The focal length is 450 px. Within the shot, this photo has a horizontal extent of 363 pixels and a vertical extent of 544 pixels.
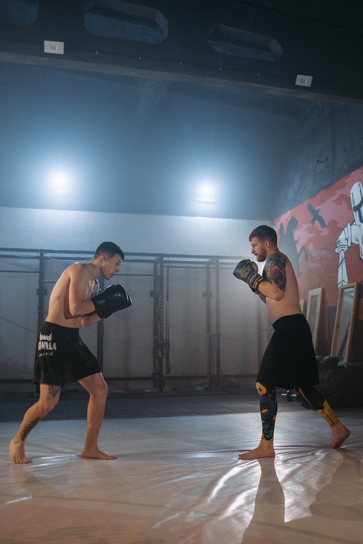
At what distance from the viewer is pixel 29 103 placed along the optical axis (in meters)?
6.42

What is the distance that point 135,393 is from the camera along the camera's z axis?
6.56 m

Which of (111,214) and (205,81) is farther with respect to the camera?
(111,214)

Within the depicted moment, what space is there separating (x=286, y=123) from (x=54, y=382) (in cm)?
603

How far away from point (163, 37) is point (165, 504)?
147 inches

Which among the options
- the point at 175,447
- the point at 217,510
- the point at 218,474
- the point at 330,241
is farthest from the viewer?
the point at 330,241

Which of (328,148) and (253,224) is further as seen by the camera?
(253,224)

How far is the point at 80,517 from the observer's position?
1.56m

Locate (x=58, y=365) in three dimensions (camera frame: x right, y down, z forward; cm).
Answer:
(-70, 53, 253)

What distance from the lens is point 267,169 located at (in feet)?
25.5

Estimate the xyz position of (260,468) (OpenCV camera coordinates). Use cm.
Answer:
(40, 98, 225)

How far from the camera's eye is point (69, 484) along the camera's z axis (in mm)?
1970

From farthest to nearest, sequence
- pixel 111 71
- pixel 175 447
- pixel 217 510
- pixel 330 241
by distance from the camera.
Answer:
pixel 330 241 → pixel 111 71 → pixel 175 447 → pixel 217 510

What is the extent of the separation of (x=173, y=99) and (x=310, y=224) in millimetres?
2782

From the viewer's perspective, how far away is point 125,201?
7500 mm

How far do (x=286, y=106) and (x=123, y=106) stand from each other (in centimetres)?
251

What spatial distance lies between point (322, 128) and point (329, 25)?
2364mm

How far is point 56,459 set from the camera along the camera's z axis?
2529 mm

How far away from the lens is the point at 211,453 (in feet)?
8.79

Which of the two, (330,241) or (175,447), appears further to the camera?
(330,241)

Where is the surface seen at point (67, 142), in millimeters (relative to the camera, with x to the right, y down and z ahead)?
(-1748, -1984, 6852)

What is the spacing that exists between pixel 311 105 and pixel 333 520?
20.7ft

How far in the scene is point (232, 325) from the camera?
7758mm
